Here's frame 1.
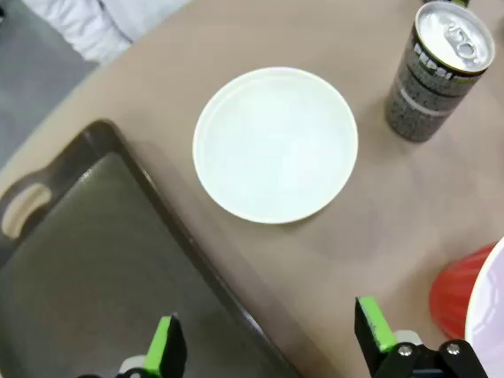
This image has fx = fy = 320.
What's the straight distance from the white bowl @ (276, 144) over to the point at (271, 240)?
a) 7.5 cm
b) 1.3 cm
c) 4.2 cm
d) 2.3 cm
a) 7.5 cm

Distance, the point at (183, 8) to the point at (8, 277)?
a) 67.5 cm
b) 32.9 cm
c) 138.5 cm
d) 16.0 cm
b) 32.9 cm

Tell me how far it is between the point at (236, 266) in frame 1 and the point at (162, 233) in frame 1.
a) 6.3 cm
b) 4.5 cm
a) 6.3 cm

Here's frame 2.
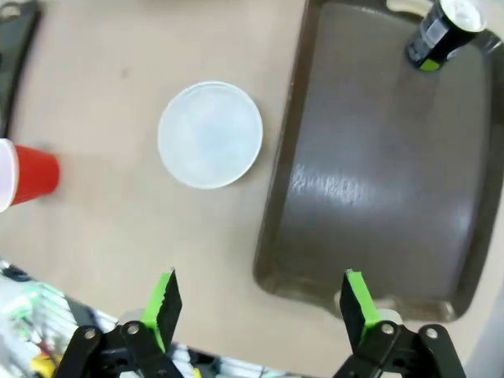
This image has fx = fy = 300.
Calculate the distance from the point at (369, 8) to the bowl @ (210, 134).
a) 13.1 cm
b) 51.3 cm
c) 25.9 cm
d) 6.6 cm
c) 25.9 cm

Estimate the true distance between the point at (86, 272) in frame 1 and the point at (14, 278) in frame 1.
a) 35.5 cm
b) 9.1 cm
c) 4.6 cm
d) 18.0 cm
b) 9.1 cm

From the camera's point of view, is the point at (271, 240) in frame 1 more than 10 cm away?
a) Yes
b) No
a) Yes

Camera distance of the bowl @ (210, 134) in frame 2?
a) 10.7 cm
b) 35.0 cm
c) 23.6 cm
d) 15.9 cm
b) 35.0 cm

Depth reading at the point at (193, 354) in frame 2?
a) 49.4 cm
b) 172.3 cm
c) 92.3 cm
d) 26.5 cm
a) 49.4 cm

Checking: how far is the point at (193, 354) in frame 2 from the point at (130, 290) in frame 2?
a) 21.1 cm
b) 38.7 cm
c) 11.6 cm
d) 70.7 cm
a) 21.1 cm

